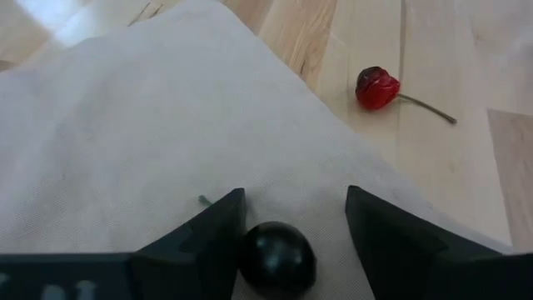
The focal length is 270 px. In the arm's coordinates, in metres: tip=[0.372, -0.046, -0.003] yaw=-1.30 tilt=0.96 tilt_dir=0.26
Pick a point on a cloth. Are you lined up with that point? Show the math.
Cloth: at (167, 116)
Where the gripper would land, going straight down: (293, 202)
Error right in the image ≈ -0.063 m
Error up in the image ≈ 0.047 m
Image right, in the arm's axes = (cos(yaw), sin(yaw)) = (cos(-1.30), sin(-1.30)) = (0.267, -0.964)
Image up, in the arm's axes = (-sin(yaw), cos(yaw)) = (0.964, 0.267)
Move = error right × image right + error up × image up = -0.063 × (0.267, -0.964) + 0.047 × (0.964, 0.267) = (0.028, 0.073) m
Target = tip + move = (0.372, -0.046) + (0.028, 0.073) = (0.400, 0.027) m
Distance to move = √(0.028² + 0.073²) = 0.078 m
Lined up (within 0.02 m)? 0.078 ≥ 0.02, so no
